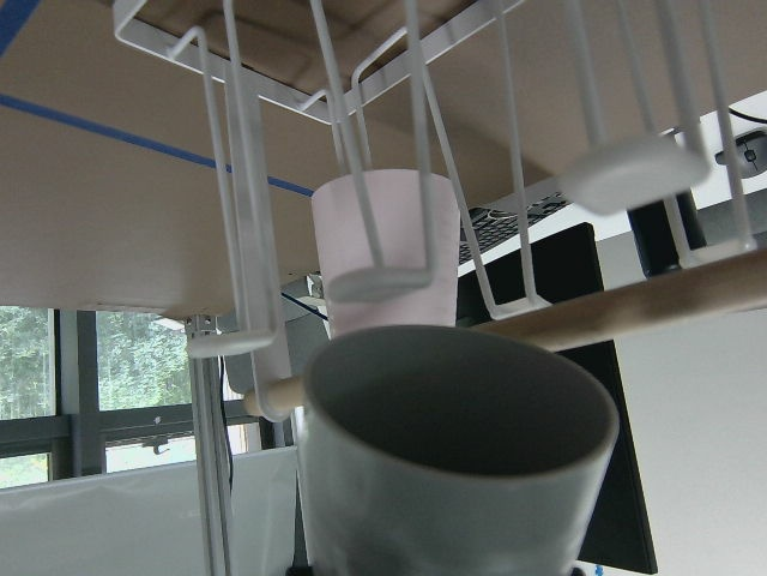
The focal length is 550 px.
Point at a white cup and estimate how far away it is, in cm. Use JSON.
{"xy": [457, 447], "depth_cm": 15.6}
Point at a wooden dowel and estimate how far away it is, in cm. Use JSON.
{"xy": [731, 285], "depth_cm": 13.2}
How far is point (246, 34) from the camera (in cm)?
26.7
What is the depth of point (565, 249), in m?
0.558
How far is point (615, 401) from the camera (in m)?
0.503
